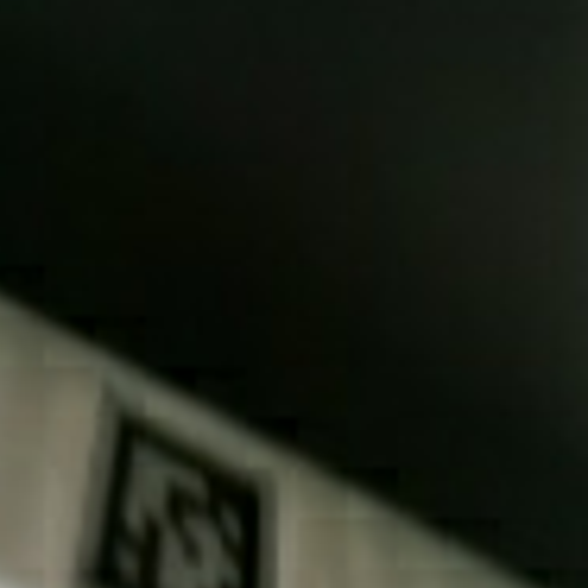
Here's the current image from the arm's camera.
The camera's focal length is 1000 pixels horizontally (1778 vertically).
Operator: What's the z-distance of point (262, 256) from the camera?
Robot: approx. 13.3 centimetres
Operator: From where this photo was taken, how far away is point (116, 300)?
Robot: approx. 13.4 centimetres
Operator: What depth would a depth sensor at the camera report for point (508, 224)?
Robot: approx. 13.2 centimetres
